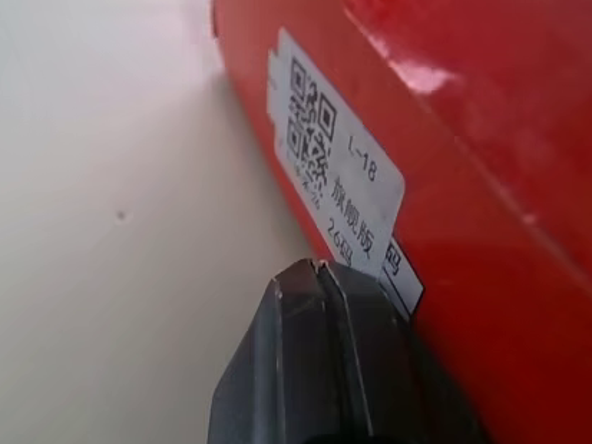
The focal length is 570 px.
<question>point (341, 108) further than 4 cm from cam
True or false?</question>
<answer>True</answer>
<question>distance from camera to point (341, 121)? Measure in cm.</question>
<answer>8.4 cm</answer>
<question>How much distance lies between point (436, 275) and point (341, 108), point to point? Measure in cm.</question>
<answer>2.8 cm</answer>
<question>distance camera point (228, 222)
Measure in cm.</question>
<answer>12.0 cm</answer>
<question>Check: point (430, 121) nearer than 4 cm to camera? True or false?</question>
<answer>False</answer>
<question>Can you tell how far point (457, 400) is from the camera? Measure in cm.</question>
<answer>6.7 cm</answer>
